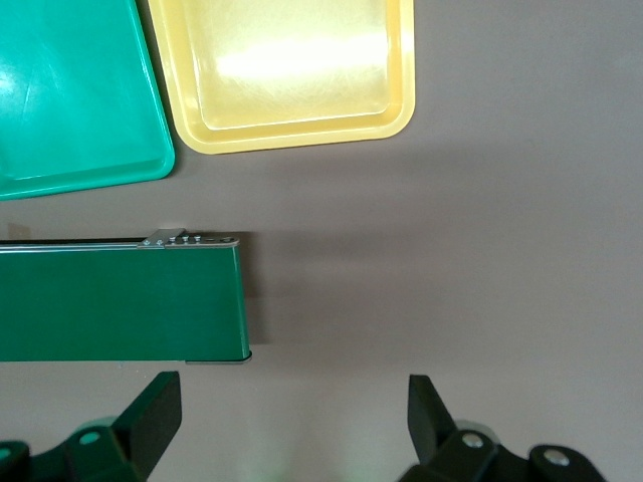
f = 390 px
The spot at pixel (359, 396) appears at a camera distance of 58.4 centimetres.
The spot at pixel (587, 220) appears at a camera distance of 48.3 centimetres.
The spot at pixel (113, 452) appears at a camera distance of 10.0 centimetres.
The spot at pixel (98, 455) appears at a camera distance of 9.8 centimetres.
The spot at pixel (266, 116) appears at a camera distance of 45.1 centimetres.
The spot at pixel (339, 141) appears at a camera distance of 43.7 centimetres.
